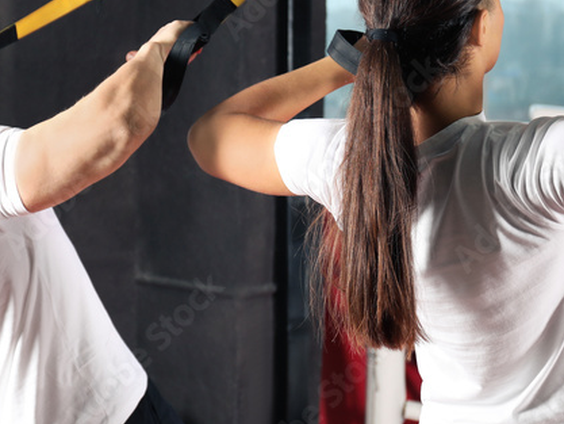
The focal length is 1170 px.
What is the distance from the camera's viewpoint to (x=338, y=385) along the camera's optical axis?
12.0 feet

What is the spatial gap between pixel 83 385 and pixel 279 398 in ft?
5.14

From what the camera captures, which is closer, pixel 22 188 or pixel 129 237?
pixel 22 188

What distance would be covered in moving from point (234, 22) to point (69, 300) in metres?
1.54

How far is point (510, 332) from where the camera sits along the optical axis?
1.35 meters

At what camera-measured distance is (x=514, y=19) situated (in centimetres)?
478

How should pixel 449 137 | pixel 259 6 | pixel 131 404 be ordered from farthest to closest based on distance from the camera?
pixel 259 6, pixel 131 404, pixel 449 137

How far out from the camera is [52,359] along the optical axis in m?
1.81

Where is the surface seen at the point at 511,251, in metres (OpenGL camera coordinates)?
(0.25, -0.04, -1.30)

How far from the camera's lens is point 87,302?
187 cm

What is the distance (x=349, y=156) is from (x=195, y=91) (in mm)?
2021

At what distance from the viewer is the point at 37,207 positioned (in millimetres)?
1352

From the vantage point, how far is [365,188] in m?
1.29

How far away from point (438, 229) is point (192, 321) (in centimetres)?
211

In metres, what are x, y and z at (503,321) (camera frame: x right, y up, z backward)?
(0.25, -0.12, -1.35)

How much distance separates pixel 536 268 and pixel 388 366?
2189mm

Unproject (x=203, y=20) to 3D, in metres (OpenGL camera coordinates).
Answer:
(-0.09, 0.23, -1.38)

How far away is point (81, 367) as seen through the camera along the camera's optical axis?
184 centimetres

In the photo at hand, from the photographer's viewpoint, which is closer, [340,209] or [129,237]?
[340,209]

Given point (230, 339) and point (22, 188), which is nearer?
point (22, 188)

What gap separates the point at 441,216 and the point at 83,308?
2.45ft

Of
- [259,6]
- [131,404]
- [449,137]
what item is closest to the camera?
[449,137]

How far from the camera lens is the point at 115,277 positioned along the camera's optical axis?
3.46 meters
